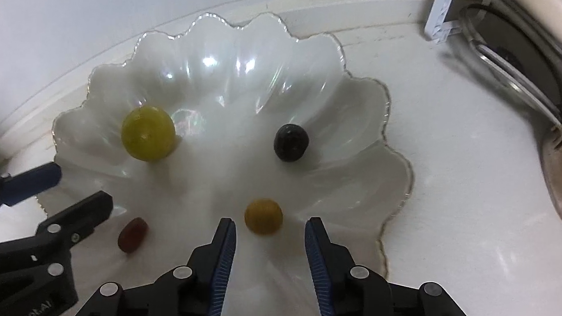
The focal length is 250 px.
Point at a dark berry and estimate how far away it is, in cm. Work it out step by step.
Pixel: (290, 143)
Edge pixels: (281, 160), (299, 125)
Apparent size = √((299 − 281)² + (160 − 125)²) = 39 px
True size ≈ 3.0 cm
Distance from the camera = focal length × true size ÷ apparent size = 250 × 3.0 ÷ 39 = 19.2 cm
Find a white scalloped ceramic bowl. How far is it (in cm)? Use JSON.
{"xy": [228, 86], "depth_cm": 23.2}
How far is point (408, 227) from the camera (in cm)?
17.7
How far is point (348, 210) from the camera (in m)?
0.151
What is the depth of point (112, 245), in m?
0.170
